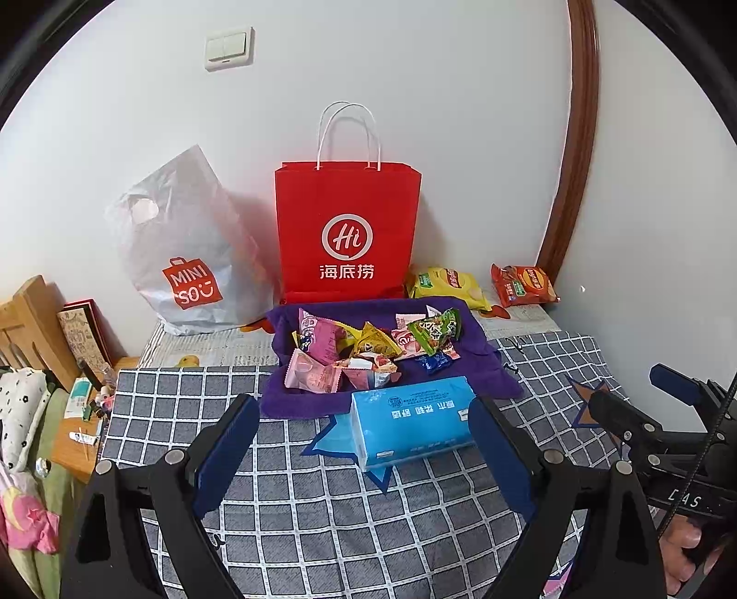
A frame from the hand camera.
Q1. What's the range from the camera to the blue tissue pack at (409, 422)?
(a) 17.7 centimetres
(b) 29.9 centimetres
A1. (b) 29.9 centimetres

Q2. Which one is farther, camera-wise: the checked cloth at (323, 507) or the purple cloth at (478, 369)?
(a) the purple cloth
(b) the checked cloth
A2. (a) the purple cloth

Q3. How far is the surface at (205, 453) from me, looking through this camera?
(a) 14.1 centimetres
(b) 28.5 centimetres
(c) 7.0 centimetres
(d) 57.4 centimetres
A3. (c) 7.0 centimetres

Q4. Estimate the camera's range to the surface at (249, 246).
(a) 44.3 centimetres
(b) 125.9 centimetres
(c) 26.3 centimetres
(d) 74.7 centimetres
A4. (a) 44.3 centimetres

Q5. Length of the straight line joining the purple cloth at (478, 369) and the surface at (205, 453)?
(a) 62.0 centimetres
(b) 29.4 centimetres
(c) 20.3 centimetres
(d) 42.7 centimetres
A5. (d) 42.7 centimetres

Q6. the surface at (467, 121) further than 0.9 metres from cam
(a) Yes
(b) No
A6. (b) No

